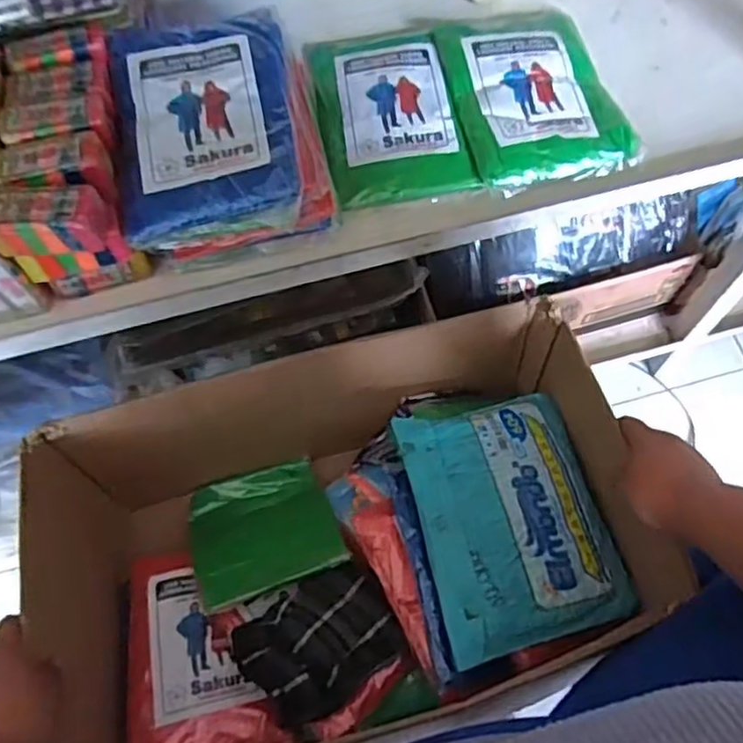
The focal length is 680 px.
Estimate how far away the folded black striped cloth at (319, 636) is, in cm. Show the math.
Endpoints: (244, 678), (378, 581)
Physical size ≈ 14.8 cm
Apparent size = √((378 - 244)² + (678 - 581)²) = 165 px
Depth = focal length · physical size / apparent size = 680 · 14.8 / 165 = 61.0 cm
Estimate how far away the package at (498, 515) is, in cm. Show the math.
Endpoints: (465, 397), (546, 642)
Physical size ≈ 24.3 cm
Apparent size = √((546 - 465)² + (642 - 397)²) = 258 px
Depth = focal length · physical size / apparent size = 680 · 24.3 / 258 = 64.0 cm
